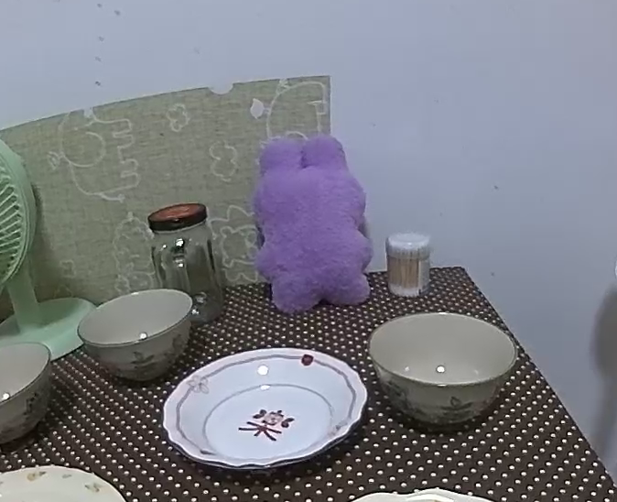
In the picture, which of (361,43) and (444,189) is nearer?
(361,43)

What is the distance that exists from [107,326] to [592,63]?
2.382 ft

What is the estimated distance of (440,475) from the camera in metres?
0.395

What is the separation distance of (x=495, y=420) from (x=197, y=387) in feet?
0.888

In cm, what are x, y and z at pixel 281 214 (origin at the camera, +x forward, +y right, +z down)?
(68.0, -3.2, -4.4)

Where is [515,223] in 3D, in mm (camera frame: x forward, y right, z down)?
(791, 300, -49)

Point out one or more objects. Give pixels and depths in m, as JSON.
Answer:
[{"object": "red motif", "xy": [265, 415], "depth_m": 0.481}]

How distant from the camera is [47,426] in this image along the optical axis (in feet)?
1.652

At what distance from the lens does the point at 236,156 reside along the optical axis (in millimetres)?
742

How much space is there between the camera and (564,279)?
32.45 inches

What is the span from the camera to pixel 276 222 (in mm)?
682

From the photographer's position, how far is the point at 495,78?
28.36 inches

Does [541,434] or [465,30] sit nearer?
[541,434]

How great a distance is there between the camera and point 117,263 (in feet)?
2.549

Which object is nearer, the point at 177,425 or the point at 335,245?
the point at 177,425

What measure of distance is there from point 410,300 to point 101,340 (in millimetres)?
370

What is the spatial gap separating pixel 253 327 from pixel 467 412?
12.26 inches

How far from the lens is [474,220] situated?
2.584 ft
